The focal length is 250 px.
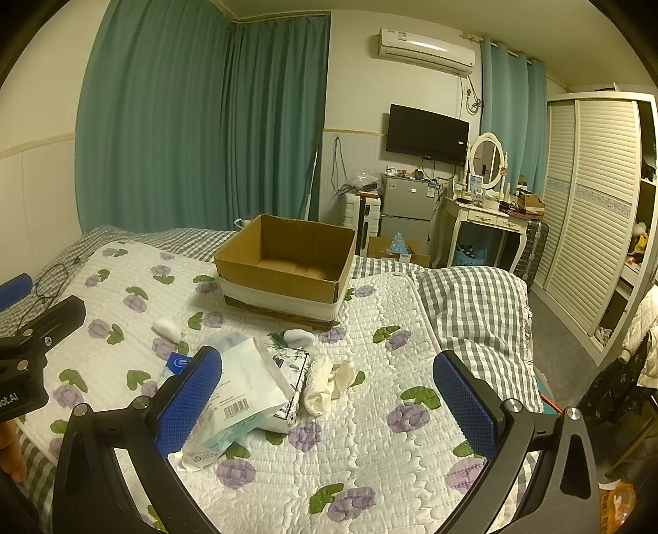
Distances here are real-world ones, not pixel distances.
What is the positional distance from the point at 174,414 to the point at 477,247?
92.06 inches

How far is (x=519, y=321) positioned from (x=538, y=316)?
183.2 centimetres

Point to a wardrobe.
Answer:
(596,214)

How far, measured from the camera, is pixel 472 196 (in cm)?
175.5

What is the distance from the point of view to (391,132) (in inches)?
69.93

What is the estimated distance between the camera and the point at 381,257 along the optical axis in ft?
5.233

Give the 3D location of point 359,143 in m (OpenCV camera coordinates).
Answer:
(0.256, -1.101, 1.897)

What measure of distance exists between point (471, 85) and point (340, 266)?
7.597 feet

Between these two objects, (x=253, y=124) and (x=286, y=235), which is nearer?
(x=286, y=235)

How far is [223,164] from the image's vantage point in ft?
6.553

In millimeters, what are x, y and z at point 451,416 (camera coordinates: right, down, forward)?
(127, 146, 211)

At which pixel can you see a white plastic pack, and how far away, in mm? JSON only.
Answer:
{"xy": [243, 390], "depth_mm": 213}

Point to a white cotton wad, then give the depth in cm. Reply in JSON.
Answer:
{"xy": [166, 326], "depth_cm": 34.1}

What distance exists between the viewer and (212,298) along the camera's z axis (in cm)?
45.8

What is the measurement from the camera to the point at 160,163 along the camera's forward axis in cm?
119.4

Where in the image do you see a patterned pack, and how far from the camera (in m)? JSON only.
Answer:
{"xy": [292, 369], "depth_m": 0.288}

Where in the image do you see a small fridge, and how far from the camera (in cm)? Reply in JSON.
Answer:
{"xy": [405, 209], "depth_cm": 174.9}

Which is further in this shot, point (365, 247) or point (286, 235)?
point (365, 247)

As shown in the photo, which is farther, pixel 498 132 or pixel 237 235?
pixel 498 132

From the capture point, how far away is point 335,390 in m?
0.303

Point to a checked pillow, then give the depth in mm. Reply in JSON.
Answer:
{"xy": [472, 311], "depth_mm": 362}

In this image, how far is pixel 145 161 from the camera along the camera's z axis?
1059 millimetres

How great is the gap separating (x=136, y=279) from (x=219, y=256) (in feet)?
0.656
